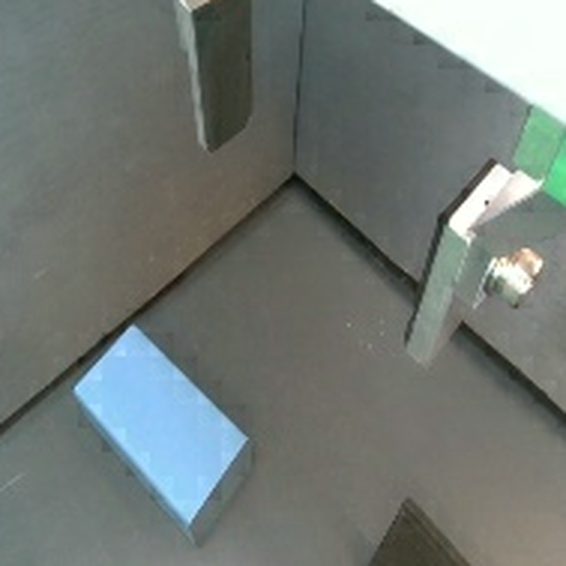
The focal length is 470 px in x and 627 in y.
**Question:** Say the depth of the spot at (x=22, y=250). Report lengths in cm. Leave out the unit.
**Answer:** 30.3

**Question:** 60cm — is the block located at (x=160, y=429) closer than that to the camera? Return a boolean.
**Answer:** true

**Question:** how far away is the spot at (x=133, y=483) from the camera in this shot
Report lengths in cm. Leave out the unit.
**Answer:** 28.7

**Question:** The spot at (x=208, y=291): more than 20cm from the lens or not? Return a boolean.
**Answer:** true

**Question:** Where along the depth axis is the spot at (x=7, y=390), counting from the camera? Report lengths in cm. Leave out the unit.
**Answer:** 29.9

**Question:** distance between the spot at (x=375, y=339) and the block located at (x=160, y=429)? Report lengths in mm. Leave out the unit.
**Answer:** 159

